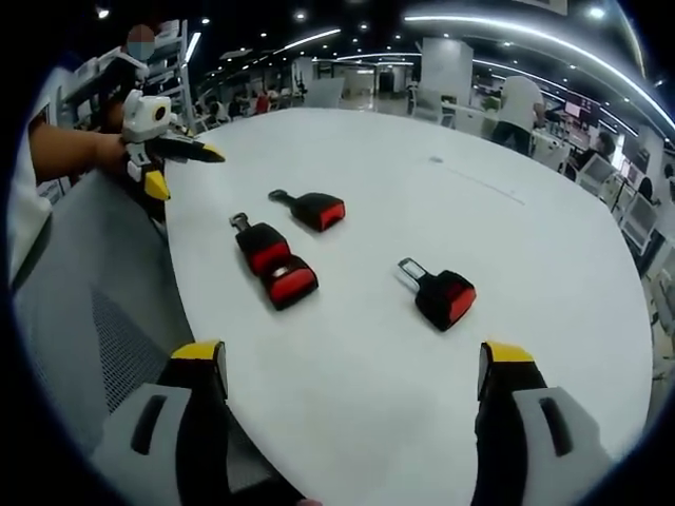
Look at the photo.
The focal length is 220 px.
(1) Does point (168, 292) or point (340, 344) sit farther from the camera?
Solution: point (168, 292)
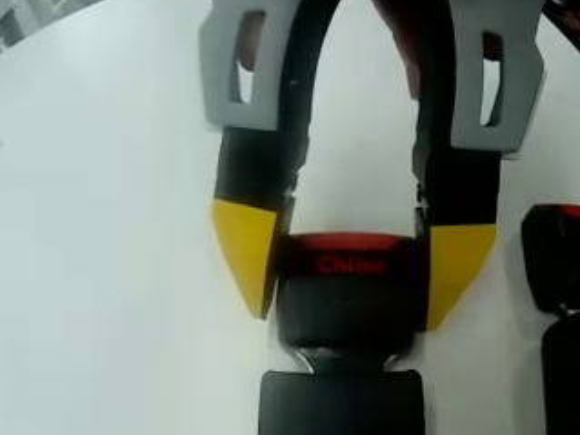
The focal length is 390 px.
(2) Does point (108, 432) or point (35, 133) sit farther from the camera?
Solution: point (35, 133)
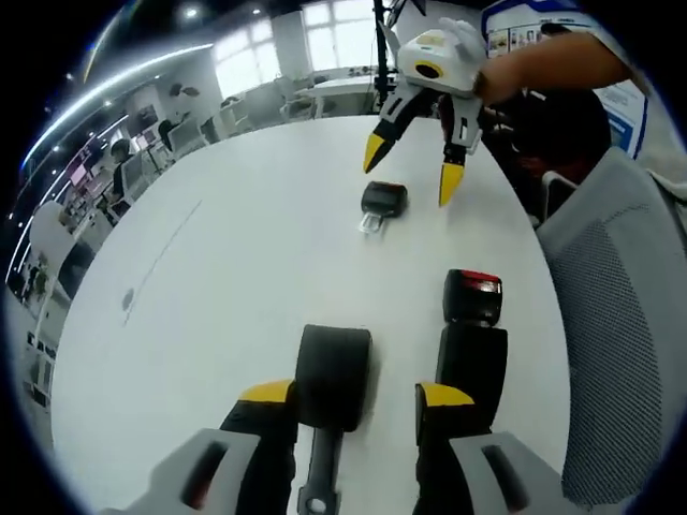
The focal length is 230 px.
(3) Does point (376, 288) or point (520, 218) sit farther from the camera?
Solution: point (520, 218)
